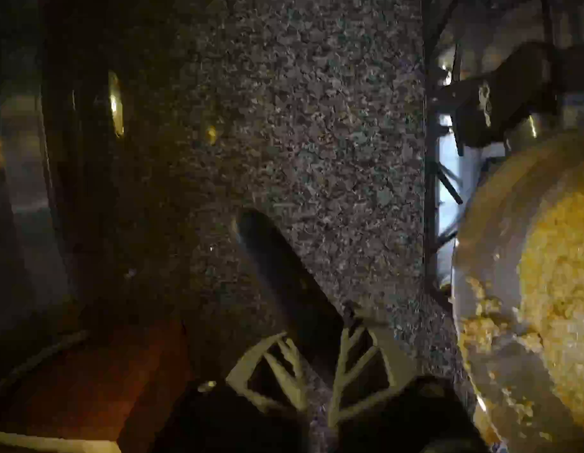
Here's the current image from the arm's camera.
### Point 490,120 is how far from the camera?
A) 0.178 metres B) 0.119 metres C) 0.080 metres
A)

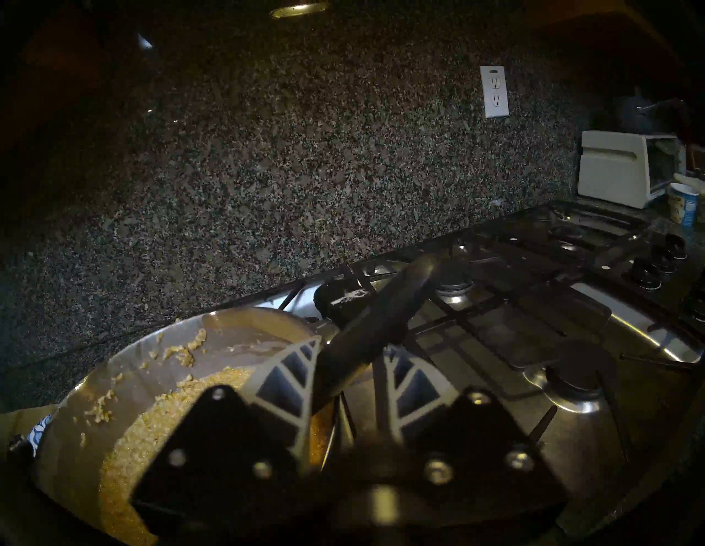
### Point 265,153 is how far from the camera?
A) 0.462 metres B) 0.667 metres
A)

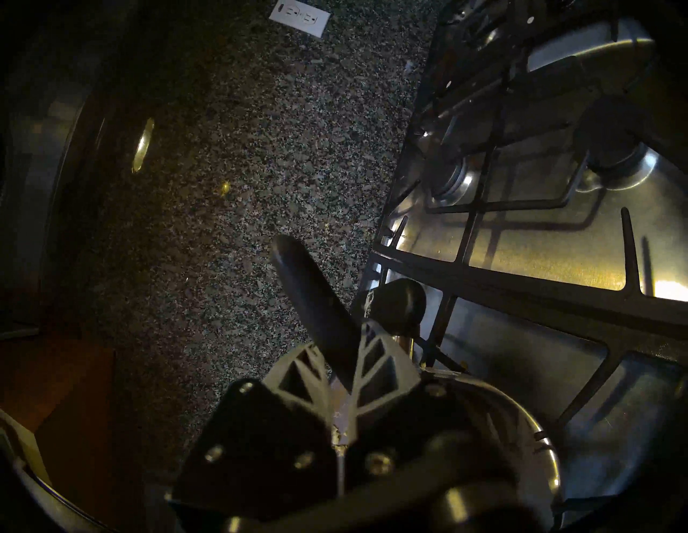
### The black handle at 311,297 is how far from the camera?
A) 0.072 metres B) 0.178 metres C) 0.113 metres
C)

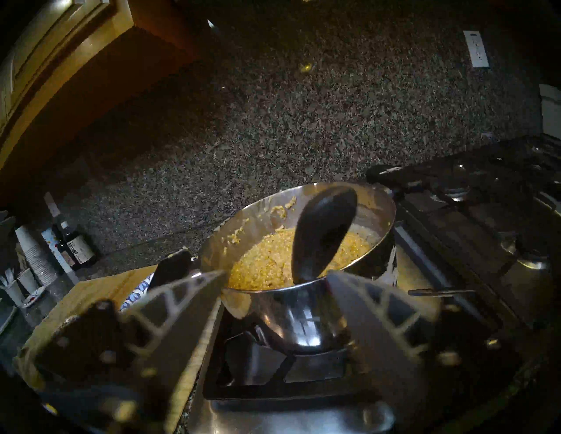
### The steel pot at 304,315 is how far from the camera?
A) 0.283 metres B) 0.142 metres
B)

